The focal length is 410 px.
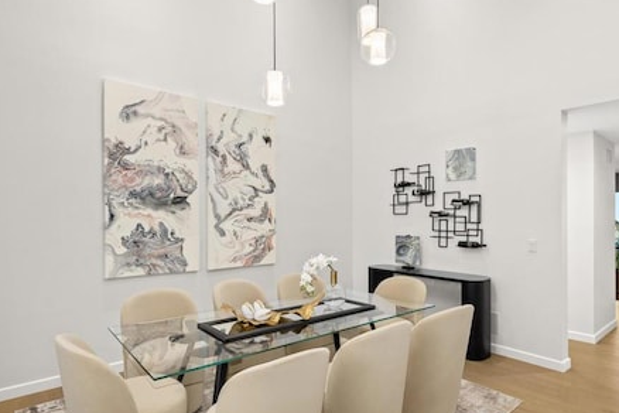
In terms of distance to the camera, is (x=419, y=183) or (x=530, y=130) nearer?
(x=530, y=130)

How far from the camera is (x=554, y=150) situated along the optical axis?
12.2 feet

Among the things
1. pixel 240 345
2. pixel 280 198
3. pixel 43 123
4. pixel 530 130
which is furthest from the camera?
pixel 280 198

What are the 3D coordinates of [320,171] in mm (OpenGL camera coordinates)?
(139, 440, -5224)

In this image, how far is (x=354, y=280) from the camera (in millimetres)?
5607

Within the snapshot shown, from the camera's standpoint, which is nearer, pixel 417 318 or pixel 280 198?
pixel 417 318

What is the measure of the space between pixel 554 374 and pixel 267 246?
9.97 ft

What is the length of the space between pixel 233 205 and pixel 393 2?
10.9 ft

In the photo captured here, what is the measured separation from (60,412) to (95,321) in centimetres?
80

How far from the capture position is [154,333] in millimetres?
2444

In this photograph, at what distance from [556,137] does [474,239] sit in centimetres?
125

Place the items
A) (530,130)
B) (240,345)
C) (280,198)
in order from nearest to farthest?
1. (240,345)
2. (530,130)
3. (280,198)

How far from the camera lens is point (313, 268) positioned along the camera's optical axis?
2869 millimetres

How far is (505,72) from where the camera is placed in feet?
13.4

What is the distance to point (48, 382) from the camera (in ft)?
10.7

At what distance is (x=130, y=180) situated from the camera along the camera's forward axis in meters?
3.66

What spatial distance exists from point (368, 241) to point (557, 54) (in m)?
2.92

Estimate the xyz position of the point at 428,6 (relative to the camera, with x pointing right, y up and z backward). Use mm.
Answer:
(1400, 2335, -4789)

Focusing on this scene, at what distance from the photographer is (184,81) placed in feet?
13.4

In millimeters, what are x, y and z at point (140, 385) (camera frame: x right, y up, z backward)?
(-934, -992, -2230)

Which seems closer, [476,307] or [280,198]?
[476,307]

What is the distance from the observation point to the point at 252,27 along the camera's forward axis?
4610 millimetres

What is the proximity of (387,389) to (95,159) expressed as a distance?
302 cm
